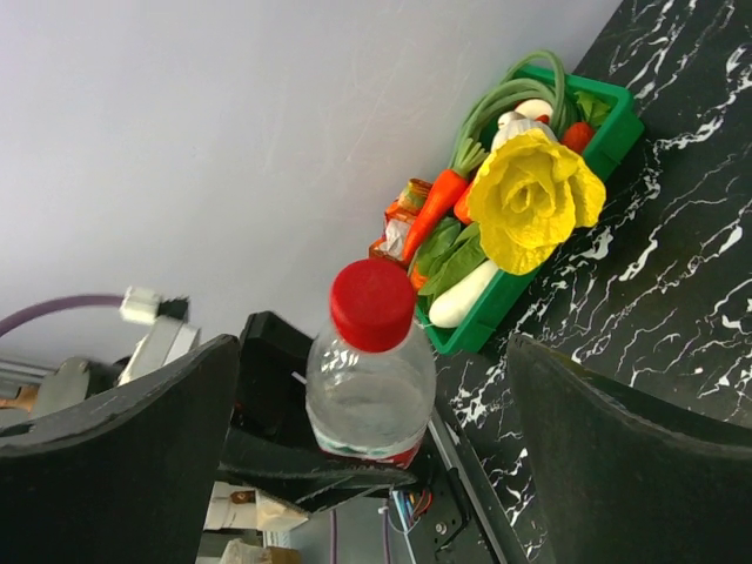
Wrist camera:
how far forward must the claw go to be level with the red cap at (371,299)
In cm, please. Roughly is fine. 2 cm
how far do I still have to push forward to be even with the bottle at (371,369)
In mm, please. 19 mm
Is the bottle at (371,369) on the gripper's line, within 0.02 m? no
